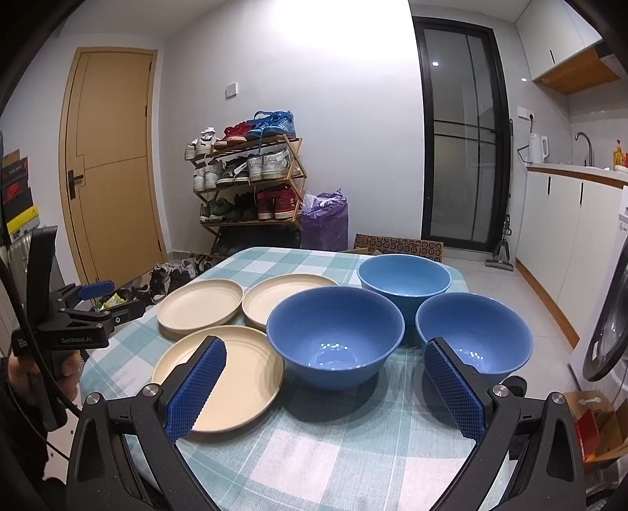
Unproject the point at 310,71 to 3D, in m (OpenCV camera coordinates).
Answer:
(-0.085, -1.158, 1.037)

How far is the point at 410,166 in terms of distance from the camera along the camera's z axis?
3.644ft

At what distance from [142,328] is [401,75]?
58.04 inches

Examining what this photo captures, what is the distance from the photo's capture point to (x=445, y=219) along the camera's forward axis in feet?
5.723

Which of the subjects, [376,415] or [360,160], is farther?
[360,160]

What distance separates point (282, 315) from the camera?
30.6 cm

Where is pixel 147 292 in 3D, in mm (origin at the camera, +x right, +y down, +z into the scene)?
(-1114, 129, 1208)

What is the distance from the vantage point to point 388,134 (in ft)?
3.529

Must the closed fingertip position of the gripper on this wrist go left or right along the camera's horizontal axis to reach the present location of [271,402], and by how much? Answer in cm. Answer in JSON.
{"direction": "left", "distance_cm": 5.8}

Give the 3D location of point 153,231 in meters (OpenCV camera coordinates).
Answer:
(-1.557, -0.365, 1.759)

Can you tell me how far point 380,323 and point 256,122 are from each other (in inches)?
48.08

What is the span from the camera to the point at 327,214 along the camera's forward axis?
3.370 ft

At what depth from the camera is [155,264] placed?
1827 mm

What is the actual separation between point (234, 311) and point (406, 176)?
1.097 m

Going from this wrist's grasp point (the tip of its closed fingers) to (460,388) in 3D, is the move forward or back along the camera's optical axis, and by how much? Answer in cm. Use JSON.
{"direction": "back", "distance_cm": 5.8}

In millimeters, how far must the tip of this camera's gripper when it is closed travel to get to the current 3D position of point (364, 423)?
156

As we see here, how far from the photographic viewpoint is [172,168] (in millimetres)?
1623

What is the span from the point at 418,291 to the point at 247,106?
1520mm

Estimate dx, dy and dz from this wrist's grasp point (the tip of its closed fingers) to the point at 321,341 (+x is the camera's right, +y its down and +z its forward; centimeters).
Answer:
(-0.7, 6.0, 19.6)

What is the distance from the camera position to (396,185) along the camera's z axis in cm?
117.5

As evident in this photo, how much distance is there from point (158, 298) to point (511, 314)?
162.8cm

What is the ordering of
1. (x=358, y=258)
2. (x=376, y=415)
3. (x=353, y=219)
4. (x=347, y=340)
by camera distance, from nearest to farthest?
(x=376, y=415), (x=347, y=340), (x=358, y=258), (x=353, y=219)

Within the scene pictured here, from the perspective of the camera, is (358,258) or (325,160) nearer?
(358,258)

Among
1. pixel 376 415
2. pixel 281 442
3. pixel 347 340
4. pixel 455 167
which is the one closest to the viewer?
pixel 281 442

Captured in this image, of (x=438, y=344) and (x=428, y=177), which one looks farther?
(x=428, y=177)

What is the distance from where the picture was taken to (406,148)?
3.537 ft

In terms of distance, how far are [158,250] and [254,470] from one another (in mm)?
2271
